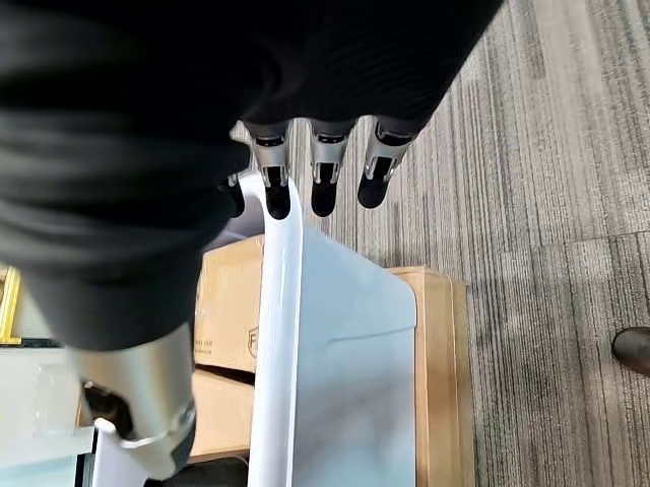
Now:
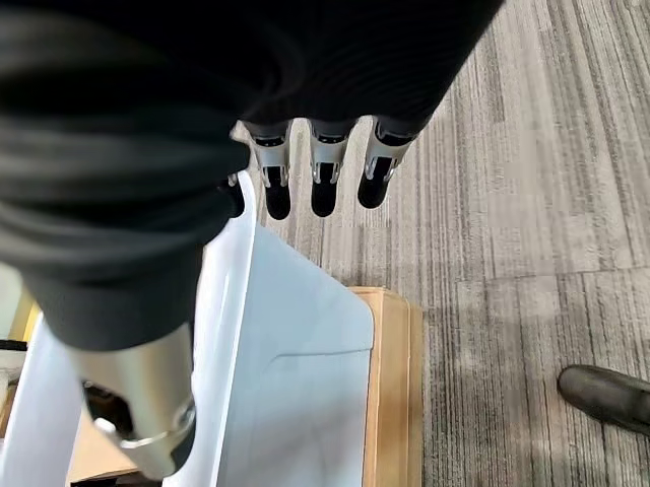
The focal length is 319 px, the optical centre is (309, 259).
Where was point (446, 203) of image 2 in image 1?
[485, 171]
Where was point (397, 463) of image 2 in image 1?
[448, 431]
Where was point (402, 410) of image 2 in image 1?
[450, 382]
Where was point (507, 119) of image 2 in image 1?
[548, 74]
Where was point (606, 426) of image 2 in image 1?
out of view
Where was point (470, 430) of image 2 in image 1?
[522, 399]
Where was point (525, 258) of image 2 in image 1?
[574, 222]
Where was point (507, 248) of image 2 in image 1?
[553, 213]
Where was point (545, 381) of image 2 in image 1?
[599, 347]
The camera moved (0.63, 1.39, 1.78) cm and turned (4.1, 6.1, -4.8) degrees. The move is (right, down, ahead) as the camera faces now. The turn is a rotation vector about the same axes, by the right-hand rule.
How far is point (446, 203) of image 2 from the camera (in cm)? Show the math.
Same point in image 1: (485, 171)
Lens distortion: small
With the camera's turn undone = (485, 171) rotated by (-4.1, -6.1, 4.8) degrees = (446, 212)
Shift in y = 212 - 203 = 9 px, too small to triangulate
Estimated depth ≈ 58.2 cm
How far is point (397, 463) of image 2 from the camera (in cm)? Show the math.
Same point in image 1: (448, 431)
Lens distortion: small
With the camera's turn undone = (448, 431) rotated by (-4.1, -6.1, 4.8) degrees = (399, 464)
Shift in x = 399 - 397 = 2 px, too small to triangulate
Estimated depth ≈ 39.9 cm
